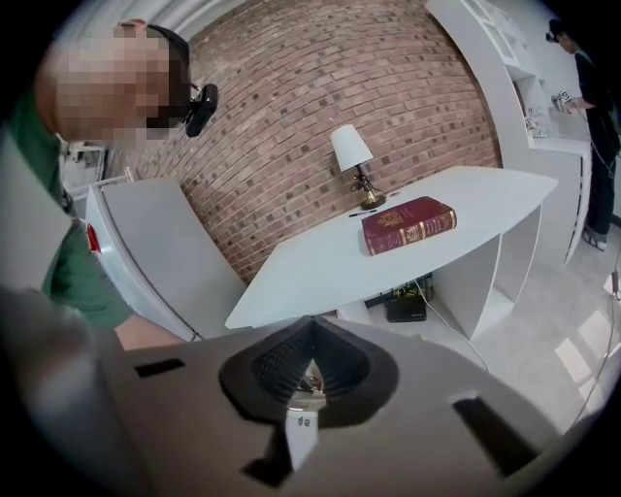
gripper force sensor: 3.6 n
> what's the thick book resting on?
the white table
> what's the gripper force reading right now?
3.6 n
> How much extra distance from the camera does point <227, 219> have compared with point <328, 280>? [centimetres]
~51.5 centimeters.
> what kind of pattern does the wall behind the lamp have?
reddish brick pattern
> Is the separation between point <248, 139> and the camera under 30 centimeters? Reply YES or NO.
NO.
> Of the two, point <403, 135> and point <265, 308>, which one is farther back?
Point <403, 135>.
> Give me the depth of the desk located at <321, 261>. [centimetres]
~45.4 centimeters.
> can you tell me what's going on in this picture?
a fisheye view of a room with a white table holding a lamp and a dark red book in front of a brick wall, with one person close by on the left and another standing at the far right.
